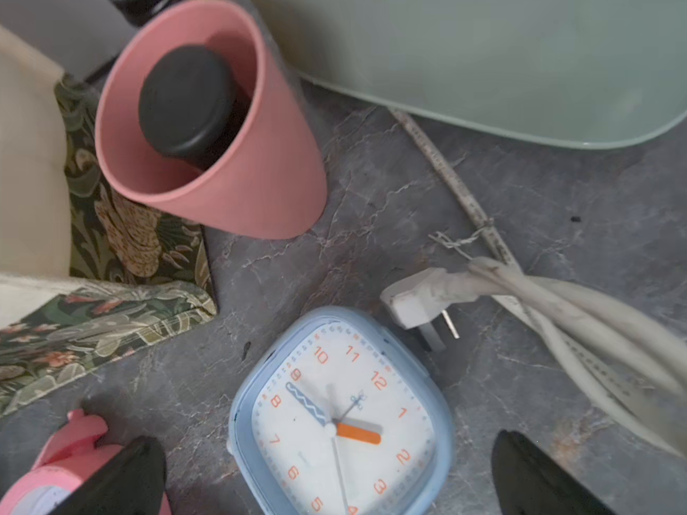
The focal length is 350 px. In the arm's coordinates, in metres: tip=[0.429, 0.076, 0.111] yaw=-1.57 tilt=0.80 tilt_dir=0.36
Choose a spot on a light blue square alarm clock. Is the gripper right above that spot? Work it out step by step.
Light blue square alarm clock: pixel (342, 438)
Going straight down, the gripper lands at: (385, 413)
Offset right in the image ≈ -0.021 m
Offset up in the image ≈ -0.011 m
Image right, in the arm's axes = (cos(yaw), sin(yaw)) = (cos(-1.57), sin(-1.57)) = (0.001, -1.000)
Image up, in the arm's axes = (-sin(yaw), cos(yaw)) = (1.000, 0.001)
Move = offset right × image right + offset up × image up = -0.021 × (0.001, -1.000) + (-0.011) × (1.000, 0.001) = (-0.011, 0.021) m
New position = tip + move = (0.429, 0.076) + (-0.011, 0.021) = (0.418, 0.097) m
Distance to move = √((-0.011)² + 0.021²) = 0.024 m
Lined up (within 0.02 m)? 0.024 ≥ 0.02, so no
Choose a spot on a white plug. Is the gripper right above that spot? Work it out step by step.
White plug: pixel (413, 302)
Going straight down, the gripper lands at: (385, 413)
Offset right in the image ≈ 0.016 m
Offset up in the image ≈ 0.046 m
Image right, in the arm's axes = (cos(yaw), sin(yaw)) = (cos(-1.57), sin(-1.57)) = (0.001, -1.000)
Image up, in the arm's axes = (-sin(yaw), cos(yaw)) = (1.000, 0.001)
Move = offset right × image right + offset up × image up = 0.016 × (0.001, -1.000) + 0.046 × (1.000, 0.001) = (0.046, -0.016) m
New position = tip + move = (0.429, 0.076) + (0.046, -0.016) = (0.475, 0.060) m
Distance to move = √(0.046² + (-0.016)²) = 0.049 m
Lined up (within 0.02 m)? 0.049 ≥ 0.02, so no
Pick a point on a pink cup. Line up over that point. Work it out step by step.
Pink cup: pixel (271, 182)
Going straight down, the gripper lands at: (385, 413)
Offset right in the image ≈ -0.033 m
Offset up in the image ≈ 0.087 m
Image right, in the arm's axes = (cos(yaw), sin(yaw)) = (cos(-1.57), sin(-1.57)) = (0.001, -1.000)
Image up, in the arm's axes = (-sin(yaw), cos(yaw)) = (1.000, 0.001)
Move = offset right × image right + offset up × image up = -0.033 × (0.001, -1.000) + 0.087 × (1.000, 0.001) = (0.087, 0.033) m
New position = tip + move = (0.429, 0.076) + (0.087, 0.033) = (0.516, 0.109) m
Distance to move = √(0.087² + 0.033²) = 0.093 m
Lined up before moving (within 0.02 m)? 0.093 ≥ 0.02, so no
